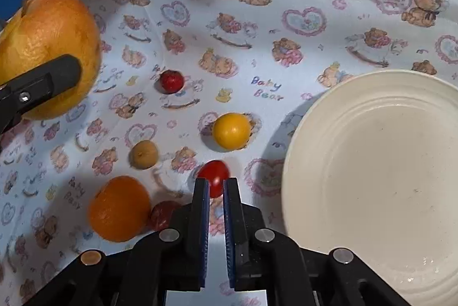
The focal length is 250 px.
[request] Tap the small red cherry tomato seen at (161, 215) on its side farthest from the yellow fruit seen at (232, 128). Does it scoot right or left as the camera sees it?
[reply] right
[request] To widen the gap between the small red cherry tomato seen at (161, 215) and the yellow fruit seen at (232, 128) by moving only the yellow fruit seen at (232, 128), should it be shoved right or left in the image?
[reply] right
